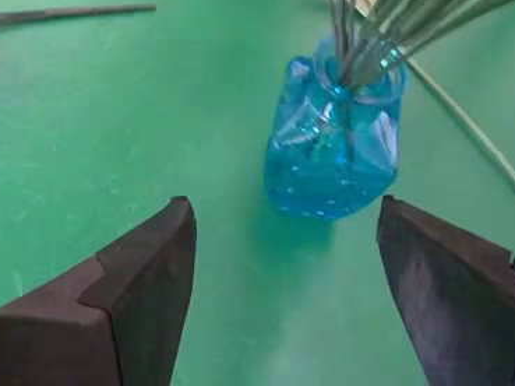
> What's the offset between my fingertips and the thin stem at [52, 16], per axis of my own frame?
Left: 17.8 centimetres; up: 2.3 centimetres; forward: 29.6 centimetres
